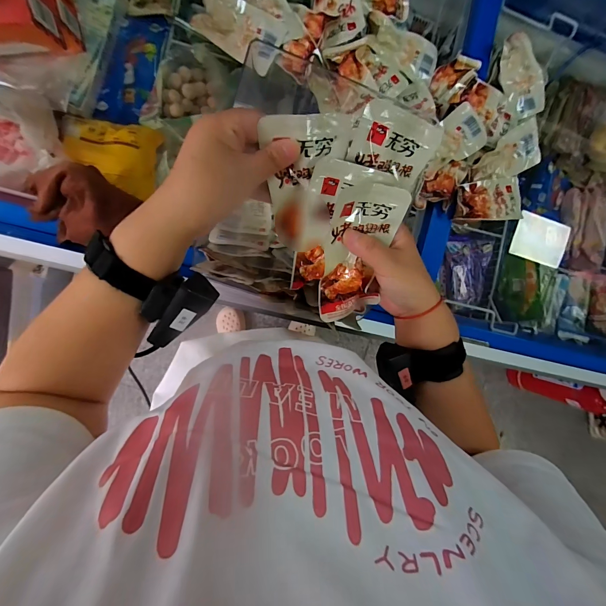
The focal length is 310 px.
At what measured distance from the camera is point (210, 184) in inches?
9.29

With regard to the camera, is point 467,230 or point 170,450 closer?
point 170,450

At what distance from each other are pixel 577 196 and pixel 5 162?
3.906 feet

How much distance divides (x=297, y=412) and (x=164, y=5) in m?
0.81

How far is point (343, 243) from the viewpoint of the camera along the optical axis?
1.014ft

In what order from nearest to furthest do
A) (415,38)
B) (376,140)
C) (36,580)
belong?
1. (36,580)
2. (376,140)
3. (415,38)

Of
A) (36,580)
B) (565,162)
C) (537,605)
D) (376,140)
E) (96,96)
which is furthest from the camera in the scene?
(565,162)

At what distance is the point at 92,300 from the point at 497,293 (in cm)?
80.8

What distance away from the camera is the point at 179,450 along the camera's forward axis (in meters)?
0.17

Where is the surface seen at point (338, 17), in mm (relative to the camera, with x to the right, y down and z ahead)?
(54, -439, 477)

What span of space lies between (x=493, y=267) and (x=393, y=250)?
583mm

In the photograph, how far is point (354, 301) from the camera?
35.1 cm

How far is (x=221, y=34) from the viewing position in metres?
0.47

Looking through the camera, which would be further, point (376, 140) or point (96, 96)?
point (96, 96)

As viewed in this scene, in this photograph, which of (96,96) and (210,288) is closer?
(210,288)

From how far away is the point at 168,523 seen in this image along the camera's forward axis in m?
0.15

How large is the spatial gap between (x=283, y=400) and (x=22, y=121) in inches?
24.16

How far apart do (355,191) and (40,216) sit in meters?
0.49

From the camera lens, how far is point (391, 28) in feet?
1.67

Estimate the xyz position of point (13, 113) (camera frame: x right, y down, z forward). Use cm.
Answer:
(-44.7, -29.3, 48.0)

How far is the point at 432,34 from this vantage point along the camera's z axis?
68.9 cm

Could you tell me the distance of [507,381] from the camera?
1.42m

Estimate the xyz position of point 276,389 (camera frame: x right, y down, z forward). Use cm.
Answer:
(-2.0, 6.3, 22.6)
